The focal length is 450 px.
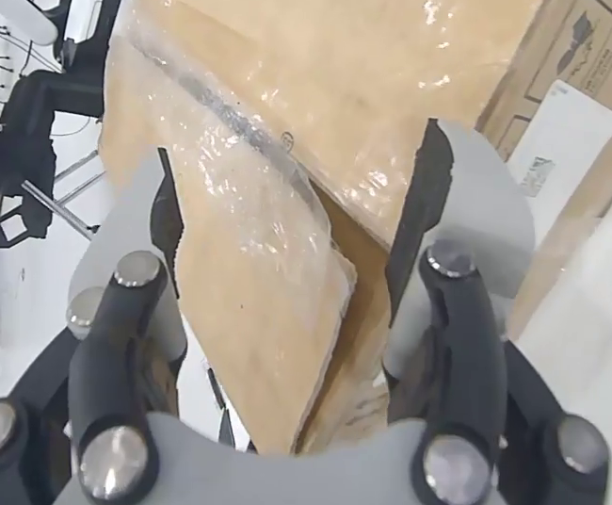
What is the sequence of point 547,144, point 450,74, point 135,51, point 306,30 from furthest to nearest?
1. point 135,51
2. point 306,30
3. point 547,144
4. point 450,74

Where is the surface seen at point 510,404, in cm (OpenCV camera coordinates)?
(3.4, 2.6, 8.3)

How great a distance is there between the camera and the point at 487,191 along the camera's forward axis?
3.65 inches

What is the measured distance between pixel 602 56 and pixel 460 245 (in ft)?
0.334

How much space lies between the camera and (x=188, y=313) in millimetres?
264

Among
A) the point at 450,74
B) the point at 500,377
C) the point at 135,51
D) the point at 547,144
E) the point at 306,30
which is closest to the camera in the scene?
the point at 500,377

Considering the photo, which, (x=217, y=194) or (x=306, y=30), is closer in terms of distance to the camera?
(x=306, y=30)

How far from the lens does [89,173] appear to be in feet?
8.466

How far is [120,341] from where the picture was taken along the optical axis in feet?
0.255

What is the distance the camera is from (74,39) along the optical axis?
1.961 meters

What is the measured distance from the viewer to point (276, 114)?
0.190 meters

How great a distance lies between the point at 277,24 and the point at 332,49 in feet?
0.138

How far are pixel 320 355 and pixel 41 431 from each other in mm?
106

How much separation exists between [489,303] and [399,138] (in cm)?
7.4

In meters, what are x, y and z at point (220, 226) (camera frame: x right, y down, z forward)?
(-0.046, -0.012, 0.230)

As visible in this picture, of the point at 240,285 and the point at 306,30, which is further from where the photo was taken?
the point at 240,285

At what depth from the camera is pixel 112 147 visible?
35.9 centimetres

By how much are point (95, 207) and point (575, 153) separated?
9.046 feet

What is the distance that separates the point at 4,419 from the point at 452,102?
0.124m

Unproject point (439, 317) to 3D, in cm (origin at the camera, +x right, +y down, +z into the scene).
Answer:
(2.2, 1.2, 8.3)

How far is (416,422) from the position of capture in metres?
0.070

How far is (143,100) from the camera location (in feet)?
0.984

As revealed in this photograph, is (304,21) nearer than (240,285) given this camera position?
Yes
